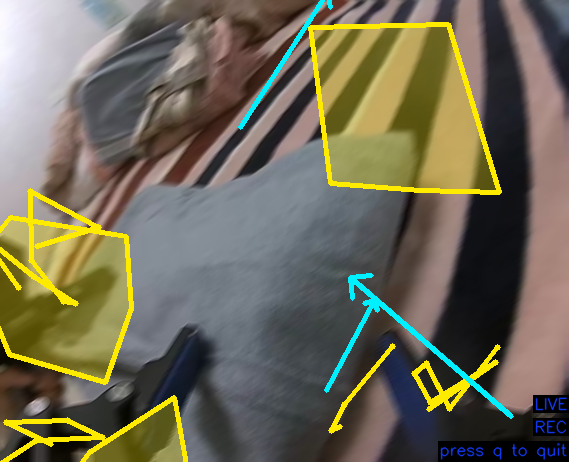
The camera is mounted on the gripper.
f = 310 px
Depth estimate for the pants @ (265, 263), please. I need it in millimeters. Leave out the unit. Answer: 116
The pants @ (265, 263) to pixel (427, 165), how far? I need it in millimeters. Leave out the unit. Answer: 113
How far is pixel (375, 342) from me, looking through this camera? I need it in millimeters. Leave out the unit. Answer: 122
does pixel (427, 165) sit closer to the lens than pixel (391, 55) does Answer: yes
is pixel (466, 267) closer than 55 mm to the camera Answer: no
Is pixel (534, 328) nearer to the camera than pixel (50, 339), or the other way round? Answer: pixel (534, 328)
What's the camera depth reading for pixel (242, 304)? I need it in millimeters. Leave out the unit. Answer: 111
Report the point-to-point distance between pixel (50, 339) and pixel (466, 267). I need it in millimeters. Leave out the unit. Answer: 303
